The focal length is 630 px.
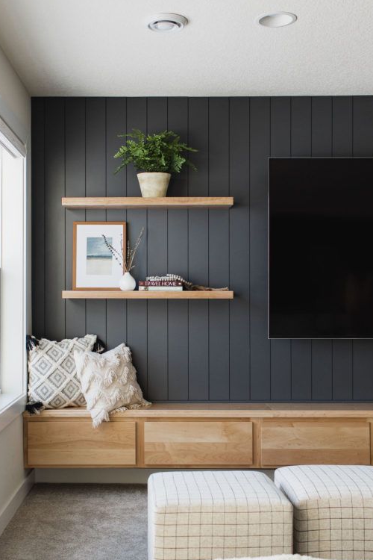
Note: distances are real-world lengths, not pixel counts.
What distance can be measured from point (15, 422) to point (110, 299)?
1003mm

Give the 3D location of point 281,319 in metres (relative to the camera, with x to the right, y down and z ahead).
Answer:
(0.61, 0.25, 4.06)

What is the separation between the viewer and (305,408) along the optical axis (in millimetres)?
3935

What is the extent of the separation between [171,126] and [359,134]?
126cm

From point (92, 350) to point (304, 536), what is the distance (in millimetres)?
2033

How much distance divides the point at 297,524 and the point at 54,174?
2.72m

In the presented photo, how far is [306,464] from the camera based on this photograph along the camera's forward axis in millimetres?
3865

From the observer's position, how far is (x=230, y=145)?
166 inches

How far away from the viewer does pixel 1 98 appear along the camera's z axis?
125 inches

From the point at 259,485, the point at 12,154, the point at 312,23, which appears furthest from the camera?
the point at 12,154

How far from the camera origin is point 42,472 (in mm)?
4071

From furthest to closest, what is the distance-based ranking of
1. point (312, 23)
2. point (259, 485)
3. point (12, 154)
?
point (12, 154) → point (312, 23) → point (259, 485)

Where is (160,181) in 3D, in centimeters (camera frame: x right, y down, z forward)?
(-16, -62, 395)

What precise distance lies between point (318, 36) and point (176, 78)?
94cm

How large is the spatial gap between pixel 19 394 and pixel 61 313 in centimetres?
65

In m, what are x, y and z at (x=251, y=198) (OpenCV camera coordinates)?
(0.44, -0.54, 4.21)

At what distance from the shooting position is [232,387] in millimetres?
4173

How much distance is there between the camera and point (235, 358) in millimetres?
4182

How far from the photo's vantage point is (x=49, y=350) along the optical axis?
392 centimetres

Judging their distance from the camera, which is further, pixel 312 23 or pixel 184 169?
pixel 184 169

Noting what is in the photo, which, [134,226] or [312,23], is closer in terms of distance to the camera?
[312,23]

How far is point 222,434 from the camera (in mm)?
3836
